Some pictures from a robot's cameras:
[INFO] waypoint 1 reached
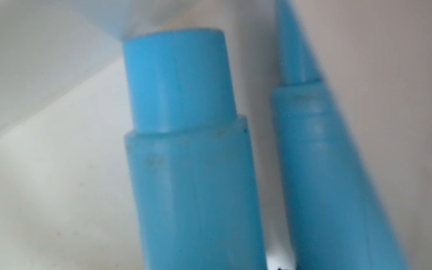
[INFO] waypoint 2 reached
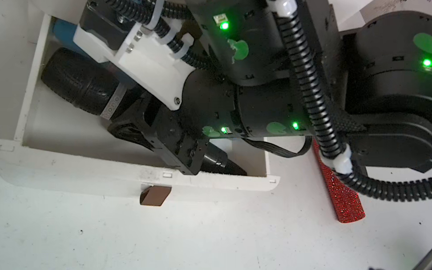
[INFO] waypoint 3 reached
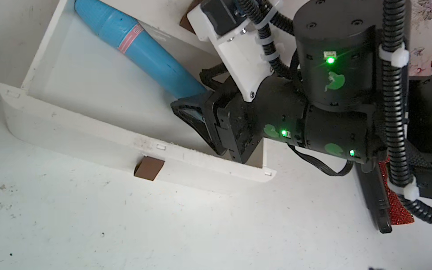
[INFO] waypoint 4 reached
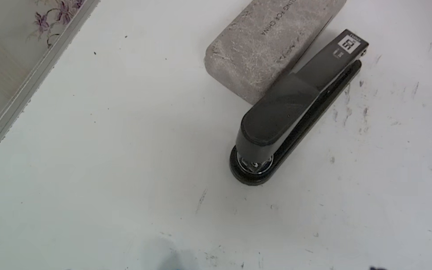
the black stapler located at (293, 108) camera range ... 202 mm
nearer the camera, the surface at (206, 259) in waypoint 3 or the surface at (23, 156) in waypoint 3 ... the surface at (23, 156) in waypoint 3
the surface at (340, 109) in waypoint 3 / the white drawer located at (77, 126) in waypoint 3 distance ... 203 mm
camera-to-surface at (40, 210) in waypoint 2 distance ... 282 mm
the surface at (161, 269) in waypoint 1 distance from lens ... 77 mm
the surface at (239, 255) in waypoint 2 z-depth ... 370 mm
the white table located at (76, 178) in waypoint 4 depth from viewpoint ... 250 mm
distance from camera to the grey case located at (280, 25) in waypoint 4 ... 258 mm
